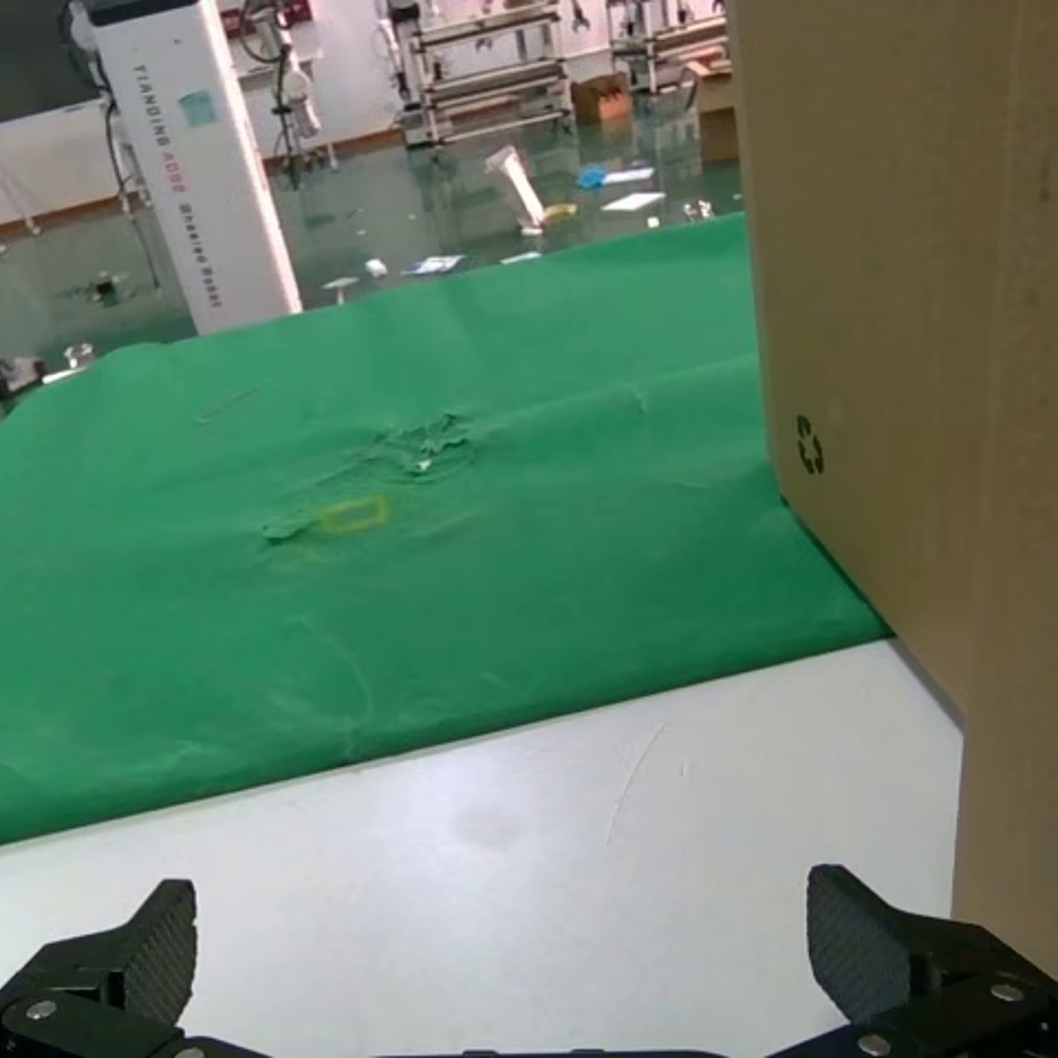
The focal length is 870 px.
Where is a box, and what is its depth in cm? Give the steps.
Pixel: (602, 98)
Opposite edges: (573, 104), (629, 94)
Size in pixels = √((629 - 573)² + (104 - 94)²) = 57 px
True size ≈ 38.1 cm
Distance = focal length · true size / size in pixels = 870 · 38.1 / 57 = 581.5 cm
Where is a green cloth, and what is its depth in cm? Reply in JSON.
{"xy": [435, 512], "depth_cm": 44.4}
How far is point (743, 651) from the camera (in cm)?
31.6
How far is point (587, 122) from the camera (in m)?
5.908
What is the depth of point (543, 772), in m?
0.290
